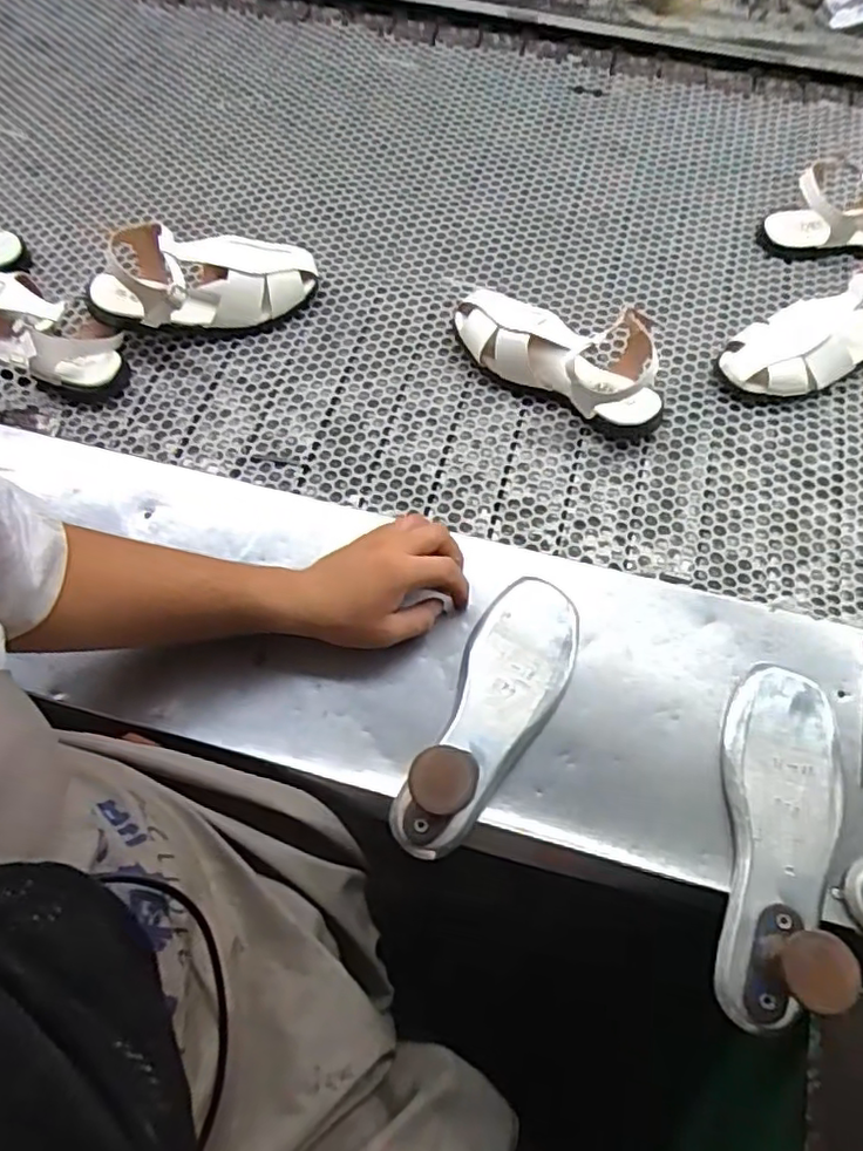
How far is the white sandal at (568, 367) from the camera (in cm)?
75.1
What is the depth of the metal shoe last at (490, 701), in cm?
56.2
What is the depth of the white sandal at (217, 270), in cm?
78.7
